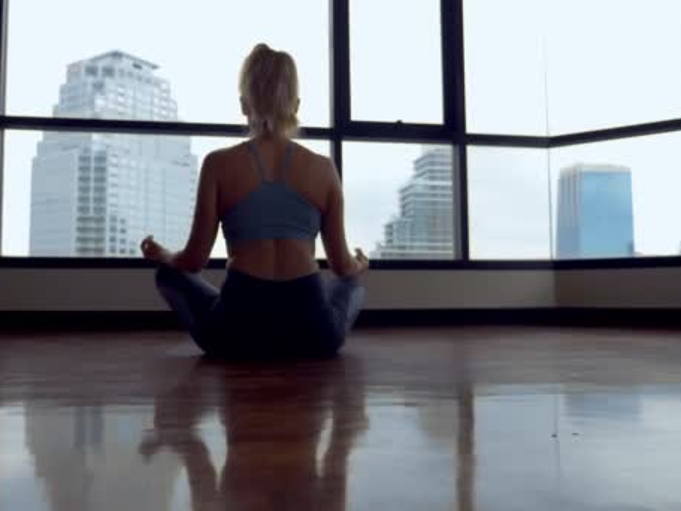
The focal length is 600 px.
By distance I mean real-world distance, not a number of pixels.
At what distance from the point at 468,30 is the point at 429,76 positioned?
41 centimetres

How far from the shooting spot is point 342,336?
6.24 ft

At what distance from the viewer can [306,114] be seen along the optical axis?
13.0ft

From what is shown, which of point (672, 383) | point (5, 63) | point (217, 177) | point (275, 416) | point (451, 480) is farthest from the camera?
point (5, 63)

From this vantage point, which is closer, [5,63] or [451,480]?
[451,480]

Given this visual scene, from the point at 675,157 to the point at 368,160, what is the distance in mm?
1936

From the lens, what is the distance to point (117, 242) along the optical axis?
3626mm

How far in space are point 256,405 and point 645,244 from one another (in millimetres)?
3648

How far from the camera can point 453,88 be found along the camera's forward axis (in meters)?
4.15

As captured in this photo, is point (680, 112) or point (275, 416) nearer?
point (275, 416)

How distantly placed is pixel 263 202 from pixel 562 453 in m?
1.11

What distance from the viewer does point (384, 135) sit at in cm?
405

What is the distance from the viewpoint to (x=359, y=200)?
4.05 meters

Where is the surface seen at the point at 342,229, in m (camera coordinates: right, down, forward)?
(0.01, -0.08, 1.88)

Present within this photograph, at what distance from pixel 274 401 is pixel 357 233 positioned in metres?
3.00

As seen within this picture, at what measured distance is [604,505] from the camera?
55cm

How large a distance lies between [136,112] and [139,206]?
0.60 m

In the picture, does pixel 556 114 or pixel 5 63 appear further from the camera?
pixel 556 114

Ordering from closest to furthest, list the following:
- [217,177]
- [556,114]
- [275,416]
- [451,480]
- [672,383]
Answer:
[451,480]
[275,416]
[672,383]
[217,177]
[556,114]

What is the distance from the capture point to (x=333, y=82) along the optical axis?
399cm

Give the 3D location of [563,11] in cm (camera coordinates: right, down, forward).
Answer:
(155, -170, 427)

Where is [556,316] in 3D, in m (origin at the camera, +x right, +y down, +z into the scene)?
(1.45, 0.41, 4.15)

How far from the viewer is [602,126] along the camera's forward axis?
414 centimetres
